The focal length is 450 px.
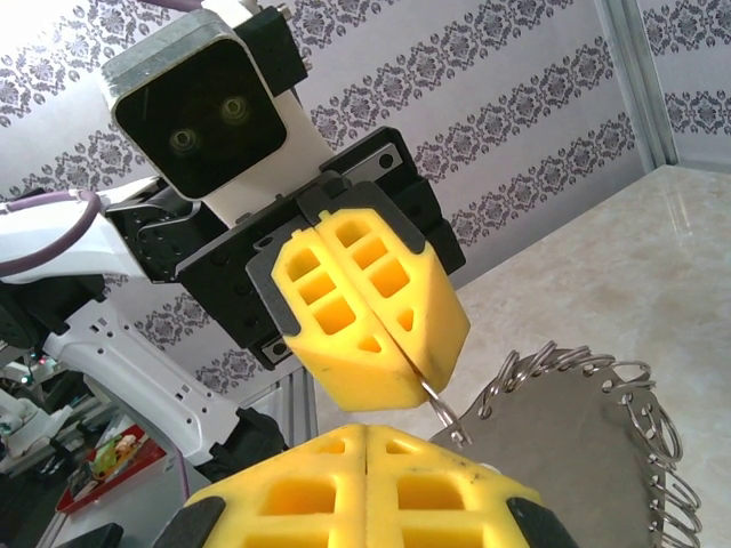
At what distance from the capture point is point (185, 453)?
45.8cm

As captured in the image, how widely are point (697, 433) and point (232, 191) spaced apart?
0.43 m

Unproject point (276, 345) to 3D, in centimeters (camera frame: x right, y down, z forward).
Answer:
(-3.8, 2.9, 19.3)

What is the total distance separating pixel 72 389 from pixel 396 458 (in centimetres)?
148.0

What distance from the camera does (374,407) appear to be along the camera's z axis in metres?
0.13

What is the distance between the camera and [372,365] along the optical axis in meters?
0.12

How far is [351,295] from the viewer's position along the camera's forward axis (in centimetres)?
12.8

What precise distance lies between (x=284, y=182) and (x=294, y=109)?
0.03m

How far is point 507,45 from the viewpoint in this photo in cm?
70.2

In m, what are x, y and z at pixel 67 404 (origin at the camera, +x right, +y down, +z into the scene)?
(-0.841, 0.356, 1.255)

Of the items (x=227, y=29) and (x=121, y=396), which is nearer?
(x=227, y=29)

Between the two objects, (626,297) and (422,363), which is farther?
(626,297)

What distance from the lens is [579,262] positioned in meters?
0.66

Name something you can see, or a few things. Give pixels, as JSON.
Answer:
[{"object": "keyring", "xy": [594, 363]}]

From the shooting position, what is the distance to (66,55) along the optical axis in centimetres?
61.4

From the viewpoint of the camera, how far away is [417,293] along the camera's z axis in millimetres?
121

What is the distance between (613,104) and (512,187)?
0.22 meters

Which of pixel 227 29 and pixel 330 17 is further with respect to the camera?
pixel 330 17
